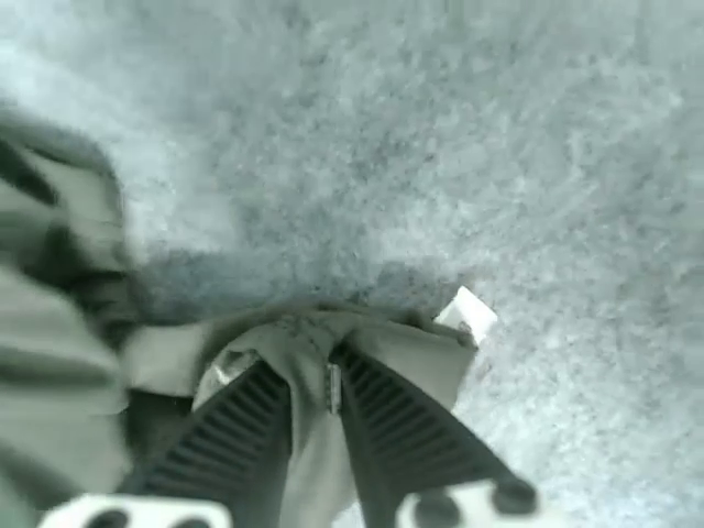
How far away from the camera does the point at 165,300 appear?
0.150m

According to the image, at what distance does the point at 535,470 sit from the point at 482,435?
0.092 feet

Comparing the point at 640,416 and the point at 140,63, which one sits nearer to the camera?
the point at 140,63

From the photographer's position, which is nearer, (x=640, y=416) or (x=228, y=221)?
(x=228, y=221)

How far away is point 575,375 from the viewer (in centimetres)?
17.0

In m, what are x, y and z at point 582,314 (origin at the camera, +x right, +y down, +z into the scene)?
(0.074, 0.016, 0.159)

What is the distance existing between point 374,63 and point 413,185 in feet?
0.110

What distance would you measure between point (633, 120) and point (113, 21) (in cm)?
13.3

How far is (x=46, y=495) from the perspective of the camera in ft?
0.415

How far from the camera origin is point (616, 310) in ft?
0.523

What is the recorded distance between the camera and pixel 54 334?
0.121 metres

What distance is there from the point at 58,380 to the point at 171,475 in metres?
0.060

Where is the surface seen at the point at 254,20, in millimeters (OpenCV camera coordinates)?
(-22, -58, 118)

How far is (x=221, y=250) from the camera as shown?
0.144m

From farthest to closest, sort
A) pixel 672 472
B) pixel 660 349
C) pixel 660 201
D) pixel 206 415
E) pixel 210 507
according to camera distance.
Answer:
pixel 672 472, pixel 660 349, pixel 660 201, pixel 206 415, pixel 210 507

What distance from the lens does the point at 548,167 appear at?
13.8 centimetres

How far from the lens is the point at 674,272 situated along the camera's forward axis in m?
0.154

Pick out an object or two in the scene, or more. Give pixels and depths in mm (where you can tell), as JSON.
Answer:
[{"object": "small white tag", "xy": [468, 314], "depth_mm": 157}, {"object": "grey-green shirt", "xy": [298, 336]}]
